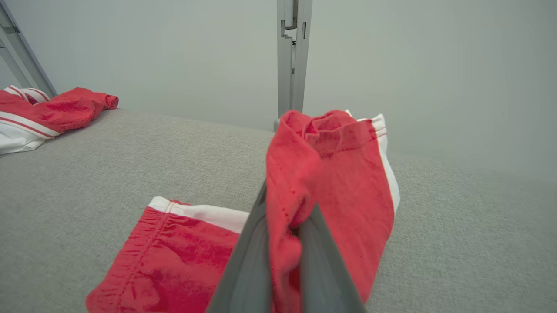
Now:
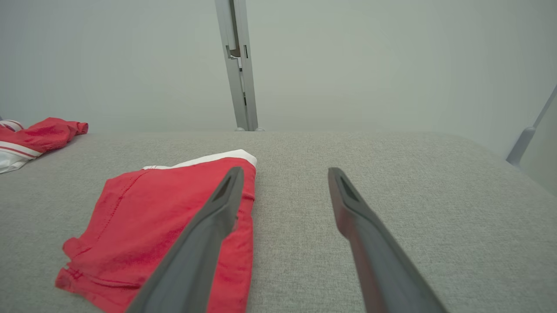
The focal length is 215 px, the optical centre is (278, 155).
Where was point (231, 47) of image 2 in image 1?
[287, 22]
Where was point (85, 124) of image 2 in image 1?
[115, 98]
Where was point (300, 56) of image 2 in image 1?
[373, 43]
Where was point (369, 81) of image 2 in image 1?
[457, 87]
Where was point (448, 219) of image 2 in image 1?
out of view
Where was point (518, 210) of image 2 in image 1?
out of view
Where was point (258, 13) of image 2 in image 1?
out of view
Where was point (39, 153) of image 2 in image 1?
[57, 133]
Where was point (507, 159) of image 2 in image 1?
out of view
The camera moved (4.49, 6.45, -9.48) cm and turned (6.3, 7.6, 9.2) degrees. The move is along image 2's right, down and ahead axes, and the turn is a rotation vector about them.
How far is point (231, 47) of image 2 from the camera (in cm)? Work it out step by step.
In image 1: (287, 22)
Lens distortion: small
Corrected for the turn = (287, 22) rotated by (-6.3, -7.6, -9.2) degrees = (240, 54)
Parallax in x = 240 − 231 = 9 px, too small to triangulate
Estimated depth ≈ 62.9 cm
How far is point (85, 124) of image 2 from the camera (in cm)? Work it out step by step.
In image 1: (115, 98)
Lens distortion: too large to triangulate
Estimated depth ≈ 52.6 cm
